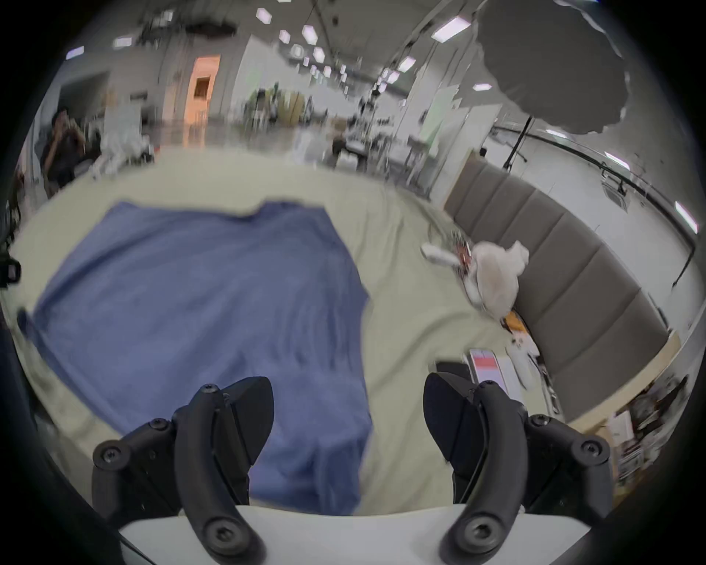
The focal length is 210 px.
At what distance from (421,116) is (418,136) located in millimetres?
1746

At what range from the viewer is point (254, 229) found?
1.311 feet

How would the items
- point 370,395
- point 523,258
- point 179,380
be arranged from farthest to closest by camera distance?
point 523,258, point 370,395, point 179,380

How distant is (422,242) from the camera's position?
2.020 ft

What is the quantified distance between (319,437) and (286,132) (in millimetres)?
6097

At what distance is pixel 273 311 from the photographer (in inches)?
11.21

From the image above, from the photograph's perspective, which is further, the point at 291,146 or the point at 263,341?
the point at 291,146

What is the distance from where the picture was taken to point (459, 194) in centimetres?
90.4

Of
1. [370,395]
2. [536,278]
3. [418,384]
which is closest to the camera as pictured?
[370,395]

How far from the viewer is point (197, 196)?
421 millimetres

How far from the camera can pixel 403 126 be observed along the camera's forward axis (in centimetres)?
430.9

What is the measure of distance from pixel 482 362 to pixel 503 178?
29.06 inches

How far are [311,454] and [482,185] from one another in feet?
3.405

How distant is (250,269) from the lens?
1.059 feet

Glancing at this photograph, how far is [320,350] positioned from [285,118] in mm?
7249

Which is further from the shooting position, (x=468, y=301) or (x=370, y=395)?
(x=468, y=301)

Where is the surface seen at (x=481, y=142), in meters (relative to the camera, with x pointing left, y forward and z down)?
(-1.518, 1.802, -1.671)

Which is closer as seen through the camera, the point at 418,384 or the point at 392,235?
the point at 418,384

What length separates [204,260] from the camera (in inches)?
11.71

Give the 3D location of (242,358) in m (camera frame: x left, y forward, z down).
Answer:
(0.135, 0.221, 0.092)

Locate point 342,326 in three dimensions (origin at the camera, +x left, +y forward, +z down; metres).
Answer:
(0.016, 0.306, 0.064)

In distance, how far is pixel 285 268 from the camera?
354mm

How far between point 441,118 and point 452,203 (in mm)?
2992
